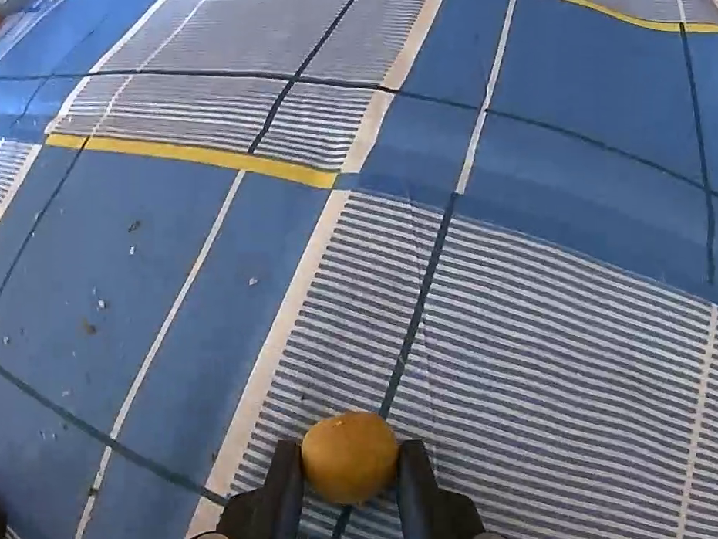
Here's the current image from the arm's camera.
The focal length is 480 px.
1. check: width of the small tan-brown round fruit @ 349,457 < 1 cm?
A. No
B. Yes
A
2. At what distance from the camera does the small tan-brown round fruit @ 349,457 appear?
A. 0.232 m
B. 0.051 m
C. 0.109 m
C
